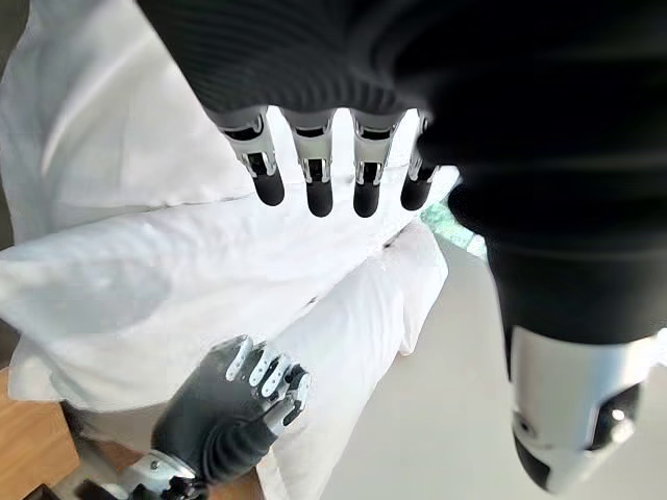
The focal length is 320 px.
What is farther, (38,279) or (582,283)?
(38,279)

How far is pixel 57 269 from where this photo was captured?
257 mm

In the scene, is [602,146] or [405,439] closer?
[602,146]

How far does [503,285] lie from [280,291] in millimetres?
437

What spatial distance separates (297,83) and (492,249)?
0.055 m

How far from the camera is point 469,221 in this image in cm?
6.6

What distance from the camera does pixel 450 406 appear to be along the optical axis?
871 mm

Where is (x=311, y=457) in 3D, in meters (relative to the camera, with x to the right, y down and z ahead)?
(-0.054, 0.343, 0.592)

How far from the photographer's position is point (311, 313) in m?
0.662

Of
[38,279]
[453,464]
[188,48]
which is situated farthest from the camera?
[453,464]

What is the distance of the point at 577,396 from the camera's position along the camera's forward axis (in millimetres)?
67

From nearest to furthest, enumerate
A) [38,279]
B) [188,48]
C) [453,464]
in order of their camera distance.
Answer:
[188,48]
[38,279]
[453,464]

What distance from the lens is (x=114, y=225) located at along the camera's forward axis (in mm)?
277

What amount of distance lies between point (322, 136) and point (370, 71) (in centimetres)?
7.4

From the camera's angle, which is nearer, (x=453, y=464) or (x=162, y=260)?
(x=162, y=260)

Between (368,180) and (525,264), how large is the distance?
0.392 feet

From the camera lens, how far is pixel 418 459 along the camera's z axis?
75.7 centimetres

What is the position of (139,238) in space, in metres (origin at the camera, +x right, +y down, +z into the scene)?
(-0.177, -0.027, 0.287)

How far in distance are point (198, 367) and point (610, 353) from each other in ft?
0.994

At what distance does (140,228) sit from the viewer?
287 mm

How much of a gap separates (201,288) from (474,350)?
2.994 ft

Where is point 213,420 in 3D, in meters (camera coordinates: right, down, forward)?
(-0.110, 0.131, 0.281)

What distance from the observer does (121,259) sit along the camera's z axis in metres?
0.284
